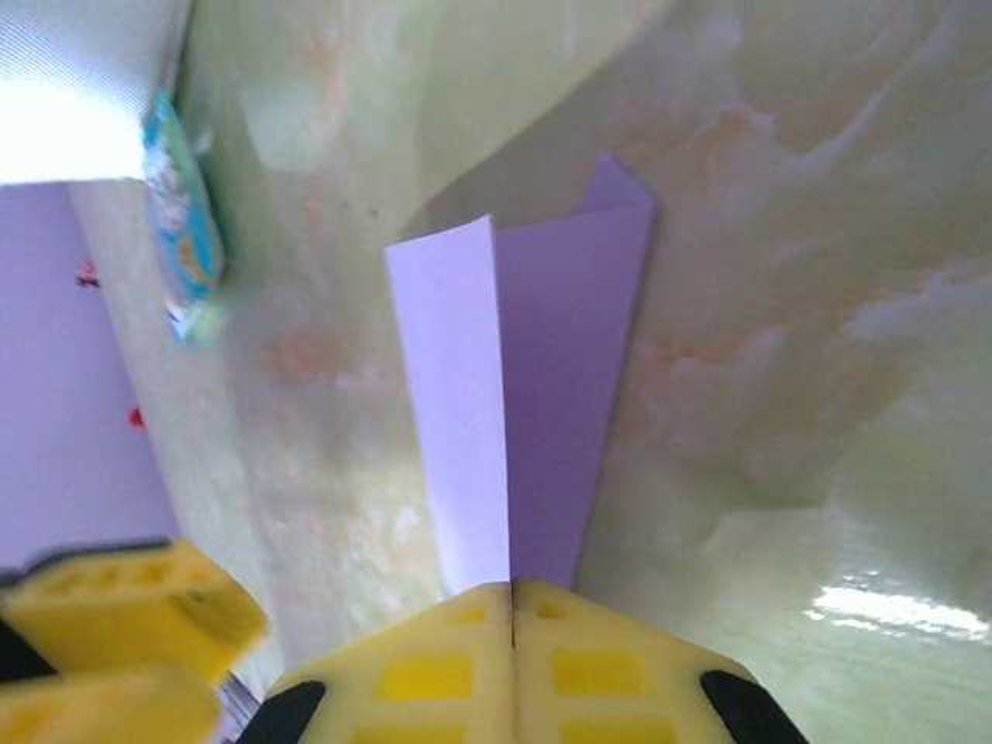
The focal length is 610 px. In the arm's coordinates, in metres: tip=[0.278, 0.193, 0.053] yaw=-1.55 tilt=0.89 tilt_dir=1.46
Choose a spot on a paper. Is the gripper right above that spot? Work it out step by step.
Paper: pixel (515, 316)
Going straight down, the gripper lands at: (672, 514)
Gap right in the image ≈ -0.037 m
Gap up in the image ≈ 0.034 m
Image right, in the arm's axes = (cos(yaw), sin(yaw)) = (cos(-1.55), sin(-1.55)) = (0.021, -1.000)
Image up, in the arm's axes = (-sin(yaw), cos(yaw)) = (1.000, 0.021)
Move = gap right × image right + gap up × image up = -0.037 × (0.021, -1.000) + 0.034 × (1.000, 0.021) = (0.033, 0.038) m
Target = tip + move = (0.278, 0.193) + (0.033, 0.038) = (0.311, 0.231) m
Length of the move = √(0.033² + 0.038²) = 0.050 m
Lined up (within 0.02 m)? 0.050 ≥ 0.02, so no
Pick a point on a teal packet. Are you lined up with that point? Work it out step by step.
Teal packet: pixel (183, 231)
Going straight down, the gripper lands at: (672, 514)
Gap right in the image ≈ -0.232 m
Gap up in the image ≈ 0.042 m
Image right, in the arm's axes = (cos(yaw), sin(yaw)) = (cos(-1.55), sin(-1.55)) = (0.021, -1.000)
Image up, in the arm's axes = (-sin(yaw), cos(yaw)) = (1.000, 0.021)
Move = gap right × image right + gap up × image up = -0.232 × (0.021, -1.000) + 0.042 × (1.000, 0.021) = (0.037, 0.233) m
Target = tip + move = (0.278, 0.193) + (0.037, 0.233) = (0.315, 0.426) m
Length of the move = √(0.037² + 0.233²) = 0.236 m
Lined up (within 0.02 m)? 0.236 ≥ 0.02, so no
